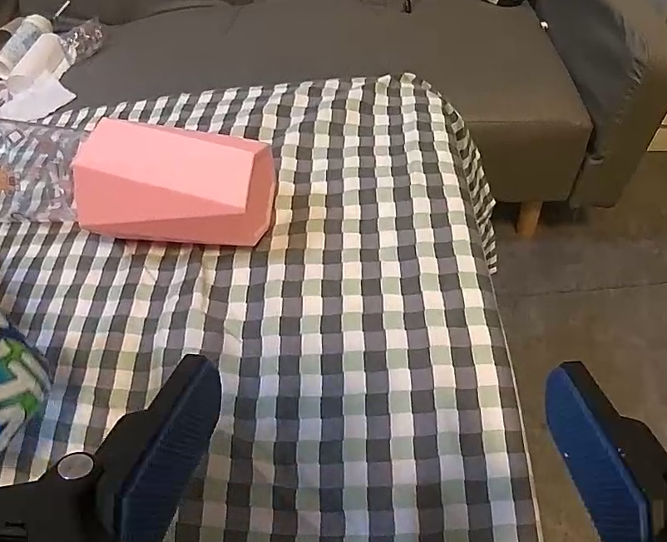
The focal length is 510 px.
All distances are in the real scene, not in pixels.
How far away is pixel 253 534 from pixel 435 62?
2.365 ft

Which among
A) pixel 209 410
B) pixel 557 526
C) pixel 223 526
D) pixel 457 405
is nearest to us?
pixel 209 410

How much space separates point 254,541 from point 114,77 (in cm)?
85.5

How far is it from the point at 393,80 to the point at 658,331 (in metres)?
0.674

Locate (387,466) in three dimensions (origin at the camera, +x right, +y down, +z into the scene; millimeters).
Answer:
(20, 78, 193)

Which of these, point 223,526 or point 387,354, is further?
point 387,354

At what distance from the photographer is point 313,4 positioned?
2.914 ft

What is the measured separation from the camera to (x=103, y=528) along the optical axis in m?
0.067

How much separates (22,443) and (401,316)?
198mm

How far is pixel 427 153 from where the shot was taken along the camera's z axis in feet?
0.978

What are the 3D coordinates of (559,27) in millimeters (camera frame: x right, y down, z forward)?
(380, -412, 743)

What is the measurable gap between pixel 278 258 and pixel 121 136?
104 millimetres

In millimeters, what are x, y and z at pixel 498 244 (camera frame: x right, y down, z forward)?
(289, -45, 870)

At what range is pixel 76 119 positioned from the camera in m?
0.369

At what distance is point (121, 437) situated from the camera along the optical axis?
0.275ft

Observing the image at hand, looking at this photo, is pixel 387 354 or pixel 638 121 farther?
pixel 638 121

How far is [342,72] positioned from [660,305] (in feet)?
2.181

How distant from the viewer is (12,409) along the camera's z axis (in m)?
0.164

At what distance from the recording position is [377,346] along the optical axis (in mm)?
226

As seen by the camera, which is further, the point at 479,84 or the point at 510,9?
the point at 510,9

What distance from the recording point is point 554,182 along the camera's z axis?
734mm

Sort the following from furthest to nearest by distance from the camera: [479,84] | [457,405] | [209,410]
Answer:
[479,84]
[457,405]
[209,410]

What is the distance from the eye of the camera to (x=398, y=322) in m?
0.232
